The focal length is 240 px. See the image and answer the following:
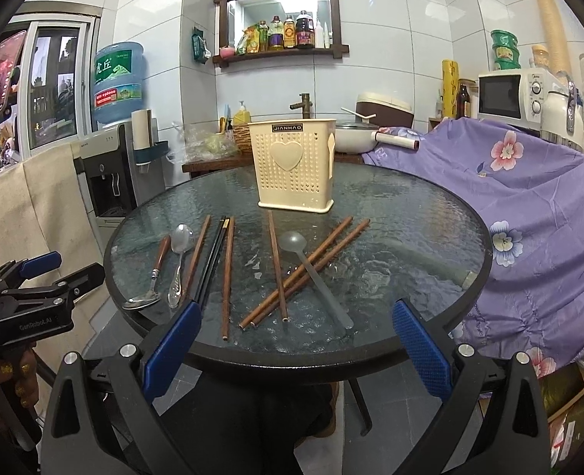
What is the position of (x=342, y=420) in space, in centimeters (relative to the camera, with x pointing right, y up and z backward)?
(16.9, -62.7, -62.0)

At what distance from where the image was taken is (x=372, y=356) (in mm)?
157

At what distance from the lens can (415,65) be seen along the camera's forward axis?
3.209ft

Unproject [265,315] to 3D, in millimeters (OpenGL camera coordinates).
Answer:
(-24, -70, -206)

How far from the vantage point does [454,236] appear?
31.2 cm

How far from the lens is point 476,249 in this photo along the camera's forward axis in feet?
0.891

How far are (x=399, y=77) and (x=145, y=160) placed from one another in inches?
54.85

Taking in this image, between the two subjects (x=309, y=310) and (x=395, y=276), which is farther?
(x=395, y=276)

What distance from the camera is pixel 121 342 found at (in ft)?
2.866

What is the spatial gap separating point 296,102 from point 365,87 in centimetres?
41.2

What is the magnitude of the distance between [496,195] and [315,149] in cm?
60.4

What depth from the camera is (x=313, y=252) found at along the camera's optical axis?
11.26 inches

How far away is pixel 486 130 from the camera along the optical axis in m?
0.629

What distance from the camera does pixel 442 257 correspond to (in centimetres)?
26.7

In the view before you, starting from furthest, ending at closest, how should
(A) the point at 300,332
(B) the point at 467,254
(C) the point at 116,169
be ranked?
(C) the point at 116,169
(B) the point at 467,254
(A) the point at 300,332

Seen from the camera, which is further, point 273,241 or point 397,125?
point 397,125

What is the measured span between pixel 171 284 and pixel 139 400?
223 mm
